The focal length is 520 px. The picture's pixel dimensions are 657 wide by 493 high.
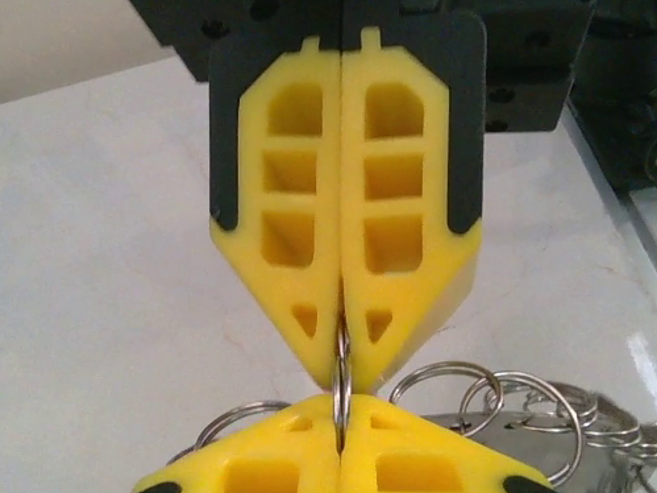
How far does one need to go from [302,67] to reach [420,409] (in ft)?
0.785

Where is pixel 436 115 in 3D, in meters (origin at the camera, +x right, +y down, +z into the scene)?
(0.019, -0.024, 0.092)

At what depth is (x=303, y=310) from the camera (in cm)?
9.9

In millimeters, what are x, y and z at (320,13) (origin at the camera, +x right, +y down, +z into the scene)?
(-2, -47, 103)

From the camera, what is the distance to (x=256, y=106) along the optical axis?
100 millimetres

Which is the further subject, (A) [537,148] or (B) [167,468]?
(A) [537,148]

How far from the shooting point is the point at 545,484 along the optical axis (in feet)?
0.209

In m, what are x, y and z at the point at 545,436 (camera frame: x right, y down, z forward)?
(0.101, 0.088, 0.240)

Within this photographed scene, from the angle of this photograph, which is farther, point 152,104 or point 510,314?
point 152,104

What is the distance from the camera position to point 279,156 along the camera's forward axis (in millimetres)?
100

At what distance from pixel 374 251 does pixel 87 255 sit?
413 millimetres

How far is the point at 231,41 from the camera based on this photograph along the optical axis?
4.02 inches

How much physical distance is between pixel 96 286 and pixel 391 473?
403 mm

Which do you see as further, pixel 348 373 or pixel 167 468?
pixel 348 373

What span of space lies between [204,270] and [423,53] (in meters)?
0.334

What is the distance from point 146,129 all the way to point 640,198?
0.464 meters

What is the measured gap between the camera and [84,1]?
2.134 feet

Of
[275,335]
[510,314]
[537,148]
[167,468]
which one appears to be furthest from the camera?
[537,148]

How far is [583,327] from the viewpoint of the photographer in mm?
297

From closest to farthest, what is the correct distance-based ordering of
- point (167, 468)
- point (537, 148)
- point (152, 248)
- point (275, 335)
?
point (167, 468)
point (275, 335)
point (537, 148)
point (152, 248)

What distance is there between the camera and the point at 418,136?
101 mm

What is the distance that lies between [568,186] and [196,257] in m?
0.284

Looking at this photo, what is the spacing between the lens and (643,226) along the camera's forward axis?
0.327 meters
